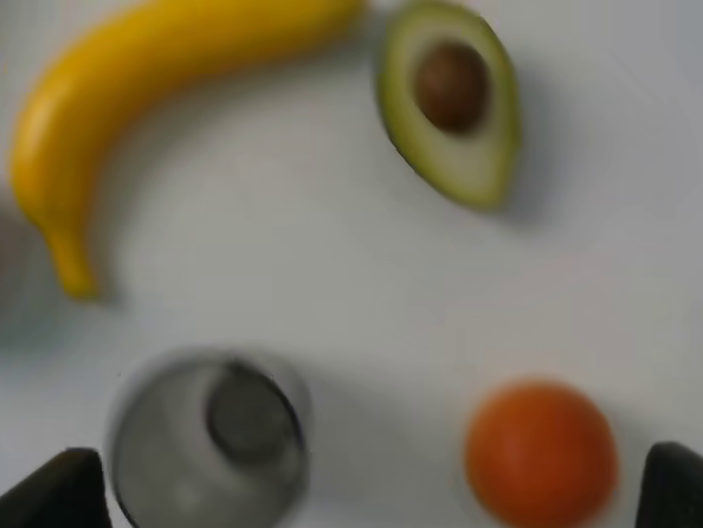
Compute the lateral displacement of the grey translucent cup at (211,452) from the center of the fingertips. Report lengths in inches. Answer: Approximately 2.2 inches left.
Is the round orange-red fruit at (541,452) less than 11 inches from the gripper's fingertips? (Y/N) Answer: Y
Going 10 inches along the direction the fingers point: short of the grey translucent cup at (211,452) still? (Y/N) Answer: N
